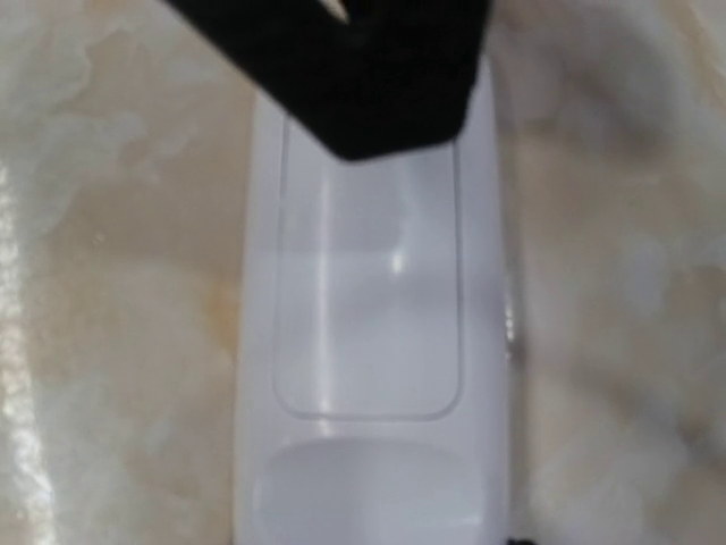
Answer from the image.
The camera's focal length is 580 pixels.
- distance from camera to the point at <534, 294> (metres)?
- 0.111 metres
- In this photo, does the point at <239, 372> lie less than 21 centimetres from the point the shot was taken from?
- yep
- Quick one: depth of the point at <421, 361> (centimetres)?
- 8.5 centimetres
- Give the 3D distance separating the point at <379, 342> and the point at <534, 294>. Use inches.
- 1.6 inches
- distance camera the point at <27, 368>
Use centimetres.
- 10.2 centimetres
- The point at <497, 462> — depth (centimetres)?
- 8.5 centimetres
